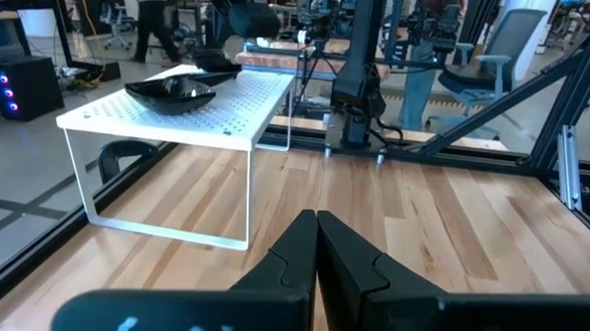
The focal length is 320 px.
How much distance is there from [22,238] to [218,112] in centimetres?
182.3

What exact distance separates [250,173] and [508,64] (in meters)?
2.726

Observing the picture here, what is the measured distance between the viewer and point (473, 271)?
0.401 m

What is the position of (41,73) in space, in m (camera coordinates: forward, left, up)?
(2.958, 2.369, 0.864)

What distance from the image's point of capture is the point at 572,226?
49.8cm

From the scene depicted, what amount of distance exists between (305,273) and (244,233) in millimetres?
392

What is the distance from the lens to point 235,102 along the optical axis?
1.467 feet

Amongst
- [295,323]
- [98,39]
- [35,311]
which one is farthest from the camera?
[98,39]

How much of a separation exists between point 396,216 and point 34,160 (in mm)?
2750

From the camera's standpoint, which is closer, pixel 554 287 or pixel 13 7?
pixel 554 287

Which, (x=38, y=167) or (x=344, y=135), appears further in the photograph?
(x=38, y=167)

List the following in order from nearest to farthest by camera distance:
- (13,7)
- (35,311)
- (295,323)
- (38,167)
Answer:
(295,323)
(35,311)
(38,167)
(13,7)

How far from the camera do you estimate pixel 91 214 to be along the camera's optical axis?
0.433 meters

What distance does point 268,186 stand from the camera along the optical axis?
553 mm

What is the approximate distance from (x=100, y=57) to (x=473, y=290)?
5.159 m

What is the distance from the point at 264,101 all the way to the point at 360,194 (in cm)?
22.6

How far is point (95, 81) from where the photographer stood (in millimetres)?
3712

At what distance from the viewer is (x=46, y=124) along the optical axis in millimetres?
2888

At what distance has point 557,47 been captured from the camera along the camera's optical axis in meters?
4.392

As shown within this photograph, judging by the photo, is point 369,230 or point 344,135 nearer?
point 369,230

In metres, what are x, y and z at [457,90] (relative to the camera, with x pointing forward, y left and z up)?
(2.571, -1.286, 0.592)

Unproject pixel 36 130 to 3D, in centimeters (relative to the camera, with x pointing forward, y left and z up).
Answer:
(275.3, 225.5, 30.4)

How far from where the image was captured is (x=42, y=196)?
193.4cm
